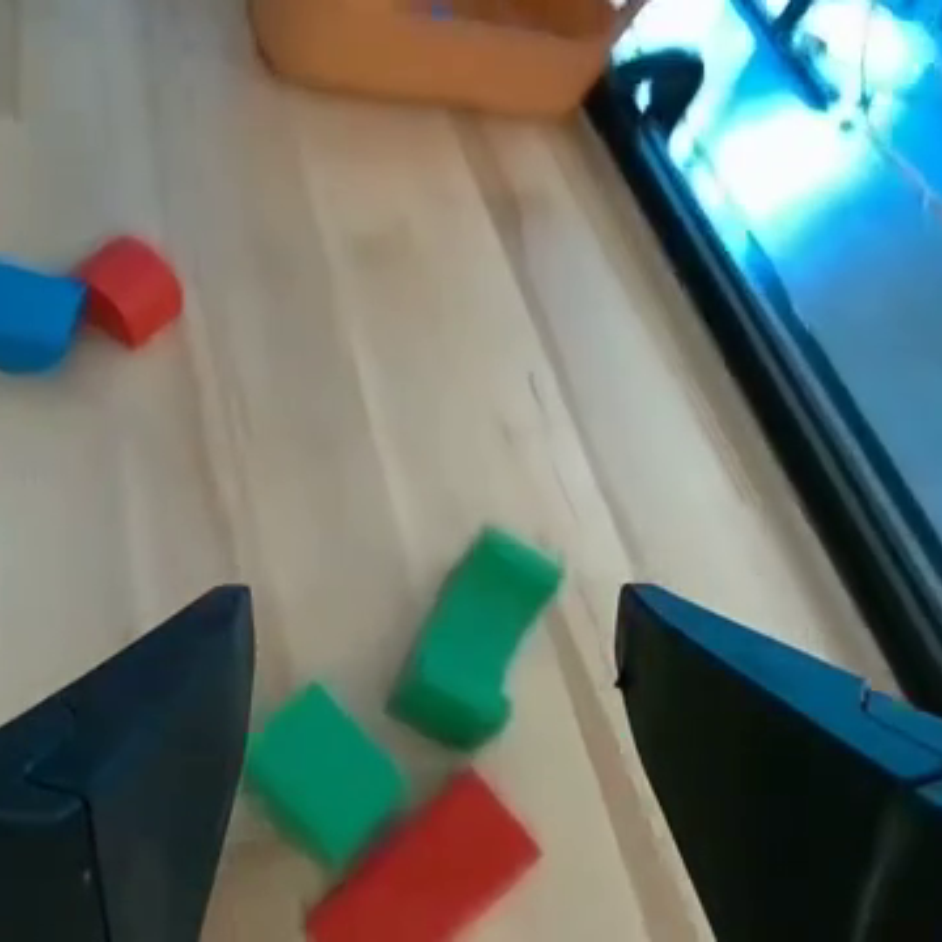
Is the gripper located right or left of the blue block at pixel (x=19, y=304) in the camera view? -> right
which side of the image does the small red block at pixel (x=134, y=299) need to move toward to line up with the gripper? -> right
Would the gripper fingertips overshoot the small red block at pixel (x=134, y=299) given a forward move of 14 cm? (Y/N) -> N
